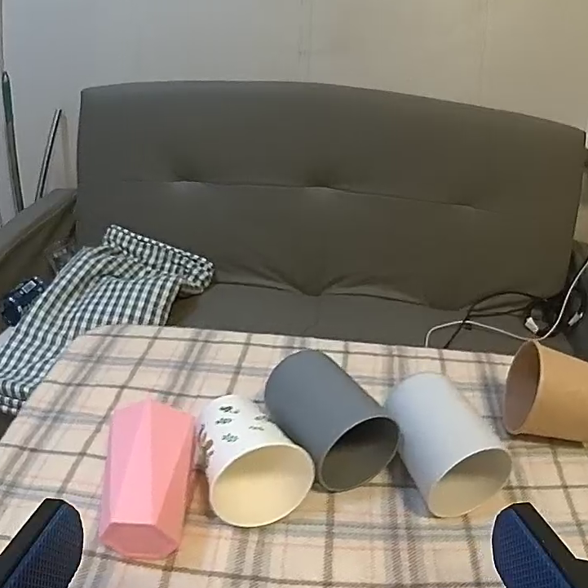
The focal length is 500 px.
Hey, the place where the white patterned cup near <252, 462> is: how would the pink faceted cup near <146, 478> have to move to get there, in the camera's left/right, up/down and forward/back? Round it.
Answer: Right 7cm, then up 1cm, then forward 3cm.
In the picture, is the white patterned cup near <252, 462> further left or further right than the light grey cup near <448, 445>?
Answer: Left.
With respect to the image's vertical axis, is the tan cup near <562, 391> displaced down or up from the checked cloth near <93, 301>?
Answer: Down.
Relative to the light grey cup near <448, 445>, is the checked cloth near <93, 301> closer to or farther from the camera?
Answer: Farther.
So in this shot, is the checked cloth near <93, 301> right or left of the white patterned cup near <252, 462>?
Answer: Left.
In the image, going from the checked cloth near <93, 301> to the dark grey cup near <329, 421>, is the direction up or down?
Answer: Down.
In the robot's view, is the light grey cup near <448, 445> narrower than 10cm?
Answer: Yes.
